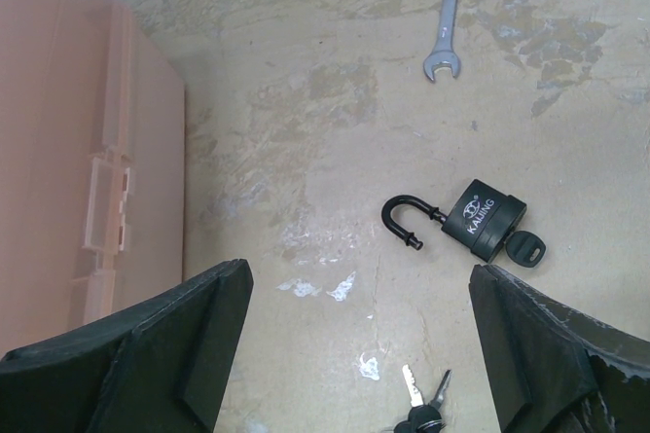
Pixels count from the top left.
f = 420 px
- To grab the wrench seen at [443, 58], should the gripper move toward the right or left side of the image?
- right
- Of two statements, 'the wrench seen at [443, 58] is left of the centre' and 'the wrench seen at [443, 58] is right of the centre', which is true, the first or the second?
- the second
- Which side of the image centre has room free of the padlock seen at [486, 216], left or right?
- left
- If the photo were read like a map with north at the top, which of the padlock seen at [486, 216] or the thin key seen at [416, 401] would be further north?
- the padlock
